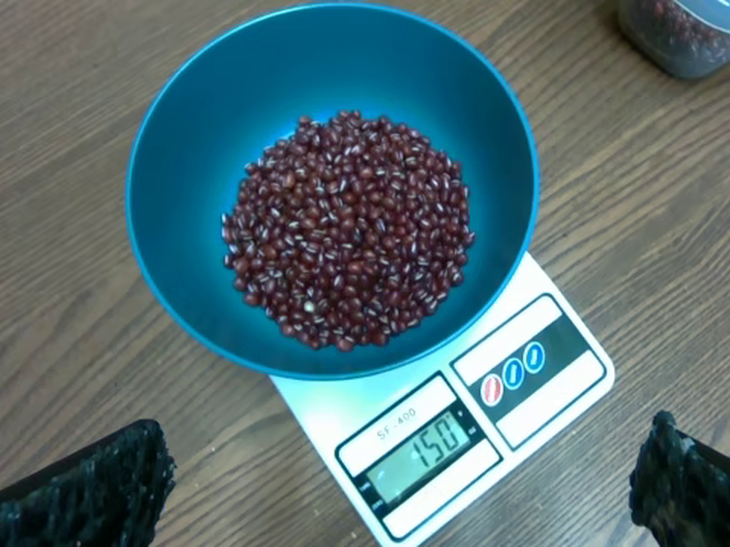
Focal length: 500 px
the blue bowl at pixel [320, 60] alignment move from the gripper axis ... left: 4 centimetres, then up: 6 centimetres
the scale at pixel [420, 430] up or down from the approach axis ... down
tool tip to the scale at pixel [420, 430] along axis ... 12 centimetres
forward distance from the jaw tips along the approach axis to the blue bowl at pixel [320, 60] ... 20 centimetres
